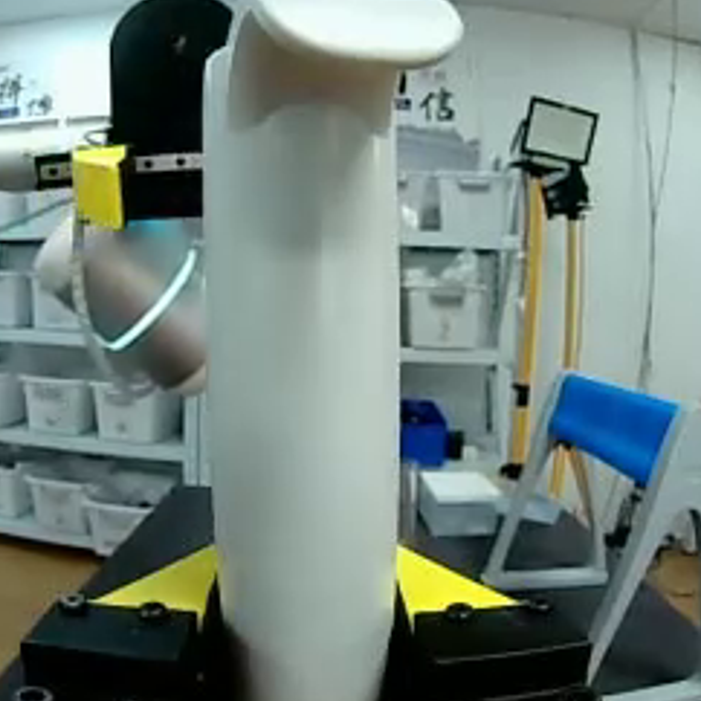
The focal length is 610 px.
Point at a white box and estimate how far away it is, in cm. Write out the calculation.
Location: (140, 418)
Edges: (97, 409), (177, 419)
Apparent size = √((177 - 97)² + (419 - 409)²) = 81 px
Physical size ≈ 32.2 cm
Depth = focal length · physical size / apparent size = 610 · 32.2 / 81 = 242.5 cm
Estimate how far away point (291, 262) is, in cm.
10.3
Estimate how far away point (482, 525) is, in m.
0.863
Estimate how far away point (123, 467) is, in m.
2.565
